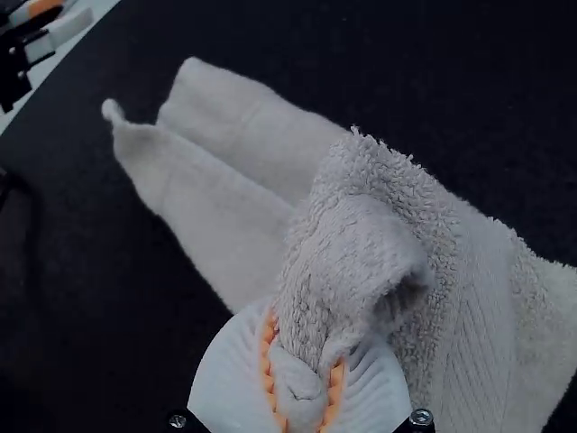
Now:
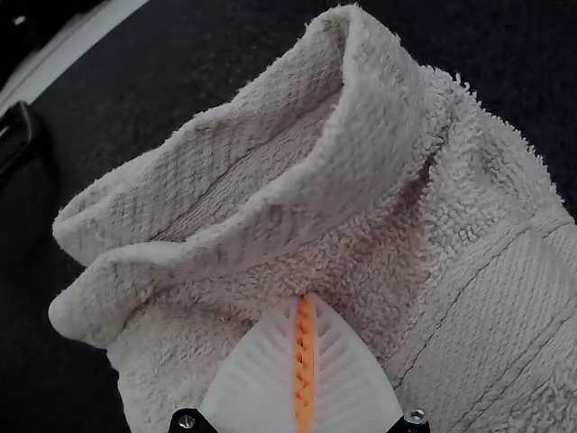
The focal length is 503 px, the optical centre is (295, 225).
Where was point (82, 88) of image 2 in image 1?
[29, 136]
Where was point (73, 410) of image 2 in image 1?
[99, 283]
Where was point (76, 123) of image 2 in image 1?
[36, 155]
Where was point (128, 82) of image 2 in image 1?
[67, 121]
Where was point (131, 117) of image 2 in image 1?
[79, 138]
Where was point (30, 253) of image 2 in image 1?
[34, 234]
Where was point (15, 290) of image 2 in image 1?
[30, 257]
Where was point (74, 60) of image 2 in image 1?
[7, 123]
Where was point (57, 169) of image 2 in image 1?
[33, 184]
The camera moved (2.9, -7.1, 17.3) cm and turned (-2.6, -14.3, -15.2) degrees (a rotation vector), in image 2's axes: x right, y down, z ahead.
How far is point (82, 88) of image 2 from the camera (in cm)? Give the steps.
Match in image 1: (29, 136)
Lens distortion: too large to triangulate
Depth by eye ≈ 32.4 cm
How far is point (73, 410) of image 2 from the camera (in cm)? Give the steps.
Match in image 1: (99, 283)
Lens distortion: too large to triangulate
Depth by eye ≈ 15.8 cm
